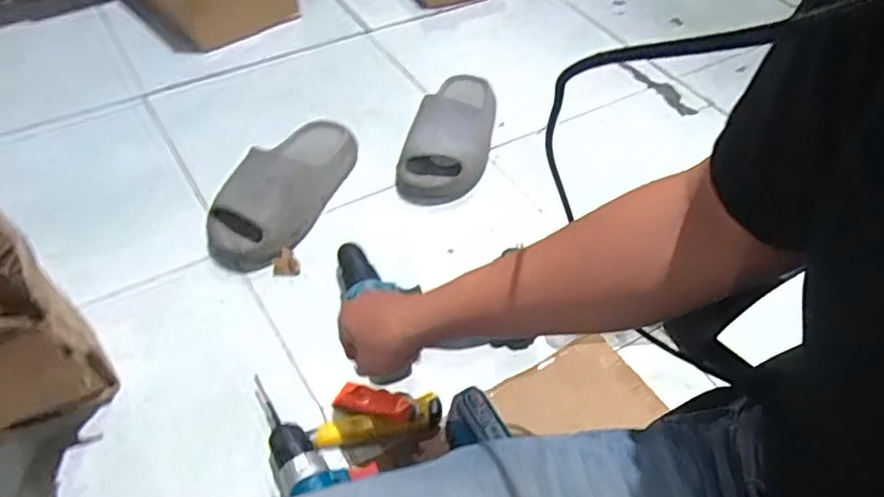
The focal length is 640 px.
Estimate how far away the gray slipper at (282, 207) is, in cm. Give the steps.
Opposite edges: (331, 121), (222, 266)
Real span parallel to the image plane: about 24.8 cm
Span in pixels = sqrt((331 - 222)^2 + (266 - 121)^2) = 181 px
Distance = focal length * real span / span in pixels = 640 * 24.8 / 181 = 87.7 cm
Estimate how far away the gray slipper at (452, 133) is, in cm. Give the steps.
Opposite edges: (468, 75), (428, 206)
Real span parallel to the image plane: about 20.7 cm
Span in pixels = sqrt((468 - 428)^2 + (206 - 75)^2) = 137 px
Distance = focal length * real span / span in pixels = 640 * 20.7 / 137 = 96.7 cm
